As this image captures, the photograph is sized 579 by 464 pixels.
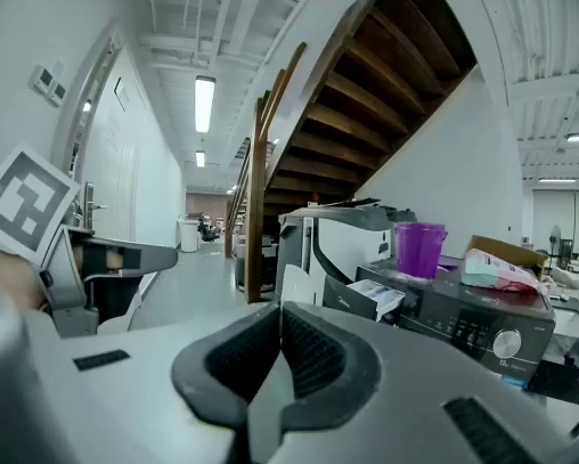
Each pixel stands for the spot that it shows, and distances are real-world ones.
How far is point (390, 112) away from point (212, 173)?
13.500 ft

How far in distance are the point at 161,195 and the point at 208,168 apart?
1.936 m

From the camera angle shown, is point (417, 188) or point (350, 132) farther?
point (417, 188)

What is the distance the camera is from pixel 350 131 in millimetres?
1336

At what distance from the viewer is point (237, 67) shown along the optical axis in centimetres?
132.8

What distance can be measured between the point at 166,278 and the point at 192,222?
209.8cm

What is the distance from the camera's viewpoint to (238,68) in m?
1.345

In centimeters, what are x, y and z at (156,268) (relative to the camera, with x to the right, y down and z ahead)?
(-13.4, 3.9, 14.7)

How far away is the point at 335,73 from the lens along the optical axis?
3.017ft

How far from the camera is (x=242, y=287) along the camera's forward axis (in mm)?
2102

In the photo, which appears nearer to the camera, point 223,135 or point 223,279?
point 223,279

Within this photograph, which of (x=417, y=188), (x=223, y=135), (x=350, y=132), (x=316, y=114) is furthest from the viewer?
(x=223, y=135)

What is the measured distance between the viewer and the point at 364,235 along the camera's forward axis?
823 mm

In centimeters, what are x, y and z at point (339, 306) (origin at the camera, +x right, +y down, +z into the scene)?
(14.6, 21.9, 48.2)

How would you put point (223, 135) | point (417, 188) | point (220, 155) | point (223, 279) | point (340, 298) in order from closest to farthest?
point (340, 298) → point (417, 188) → point (223, 279) → point (223, 135) → point (220, 155)

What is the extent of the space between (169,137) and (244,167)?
1523mm

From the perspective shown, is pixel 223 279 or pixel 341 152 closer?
pixel 341 152

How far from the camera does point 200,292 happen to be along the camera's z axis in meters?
1.993

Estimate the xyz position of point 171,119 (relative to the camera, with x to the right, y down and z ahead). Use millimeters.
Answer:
(-1952, -1845, 2153)

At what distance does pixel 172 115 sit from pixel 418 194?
3582mm

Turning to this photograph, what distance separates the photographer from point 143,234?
1.758 m

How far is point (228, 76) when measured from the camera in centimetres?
144.8

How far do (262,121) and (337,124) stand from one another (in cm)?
81.1
